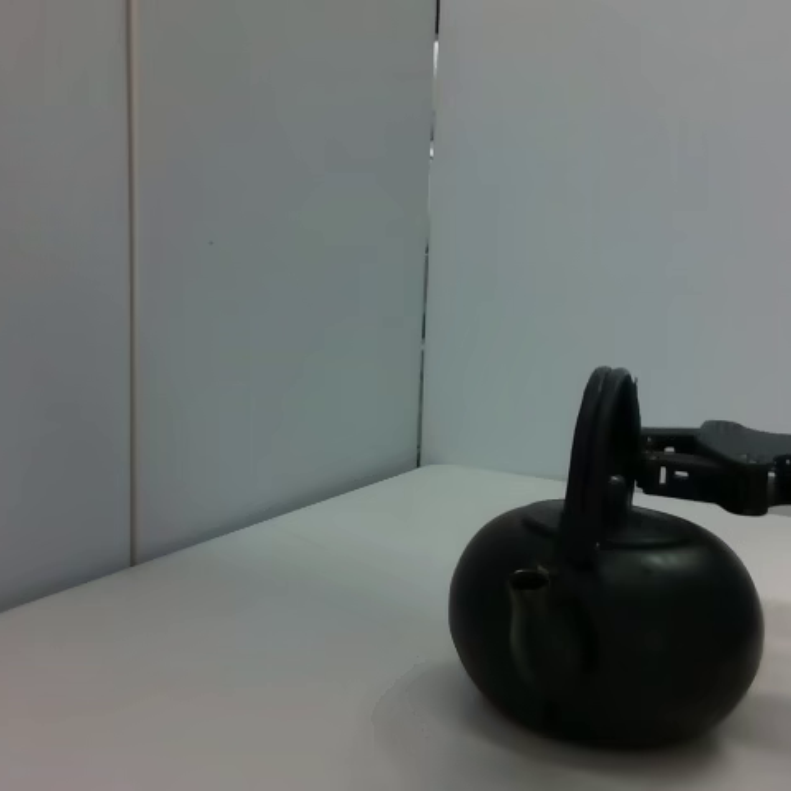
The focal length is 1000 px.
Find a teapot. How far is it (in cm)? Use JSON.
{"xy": [603, 645], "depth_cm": 39.6}
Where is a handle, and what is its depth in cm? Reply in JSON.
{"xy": [600, 444], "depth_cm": 41.1}
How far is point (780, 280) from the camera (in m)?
0.80
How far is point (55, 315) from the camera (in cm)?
58.2
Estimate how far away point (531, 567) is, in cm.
41.9
